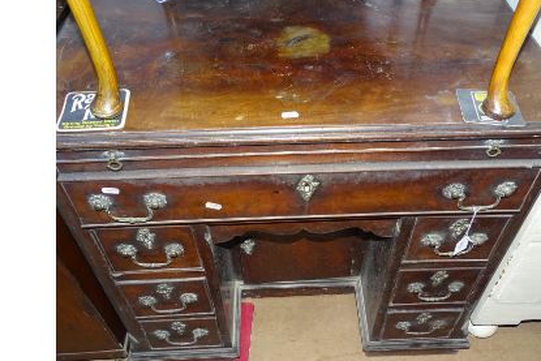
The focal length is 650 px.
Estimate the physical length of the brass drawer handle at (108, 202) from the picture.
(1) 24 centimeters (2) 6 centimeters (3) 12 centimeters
(3) 12 centimeters
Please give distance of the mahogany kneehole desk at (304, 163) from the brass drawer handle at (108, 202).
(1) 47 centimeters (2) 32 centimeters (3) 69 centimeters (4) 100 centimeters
(2) 32 centimeters
